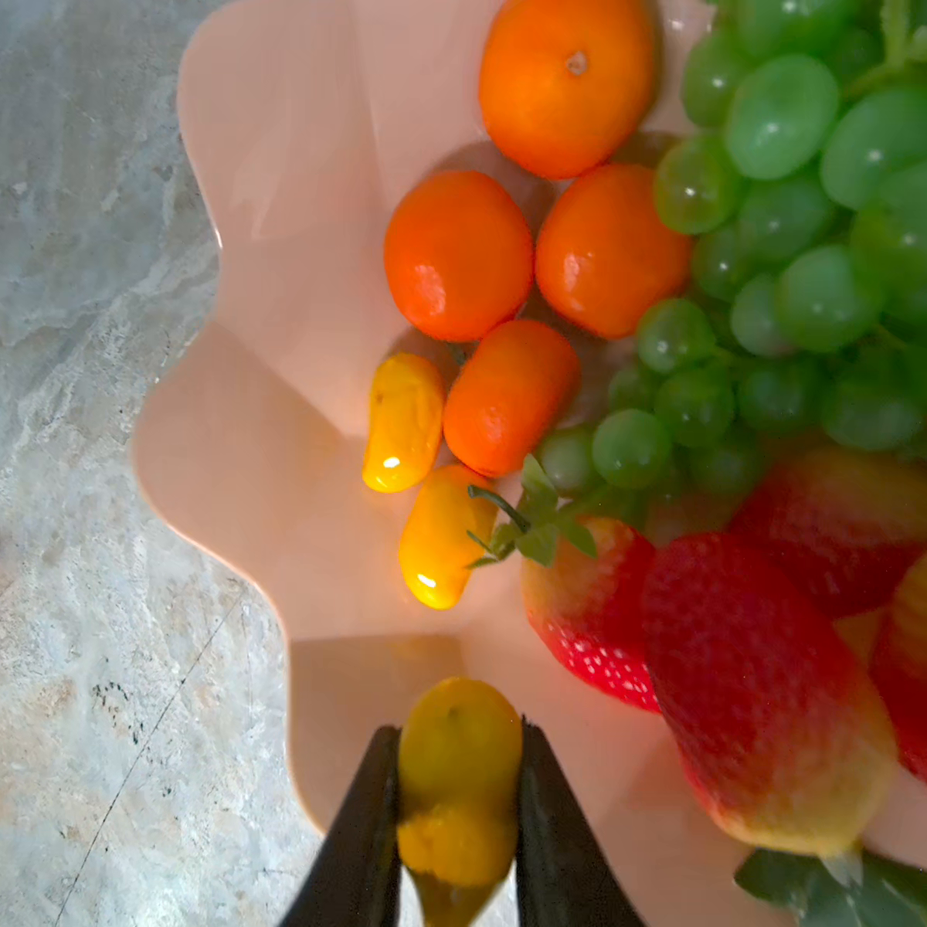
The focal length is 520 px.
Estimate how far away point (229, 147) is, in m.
0.137
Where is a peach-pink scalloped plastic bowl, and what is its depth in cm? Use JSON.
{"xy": [323, 91], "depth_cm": 14.0}
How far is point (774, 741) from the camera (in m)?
0.092
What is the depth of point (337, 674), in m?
0.144
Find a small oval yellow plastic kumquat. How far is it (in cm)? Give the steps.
Pixel: (405, 419)
Endpoints: (369, 420), (441, 427)
Span in pixels = √((441 - 369)² + (427 - 420)²) = 72 px
Physical span ≈ 2.1 cm
Distance from the camera = focal length · physical span / span in pixels = 520 · 2.1 / 72 = 15.2 cm
